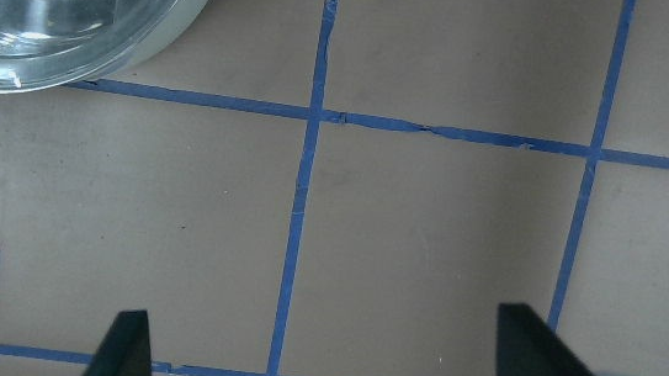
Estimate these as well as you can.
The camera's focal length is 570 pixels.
Quick check: is the hand left or right of the lid located at 24,1 in the frame?
=> right
If the camera-carrying gripper advances 400 mm, do the fingertips travel past the point even with the lid located at 24,1? Answer yes or no.
=> yes
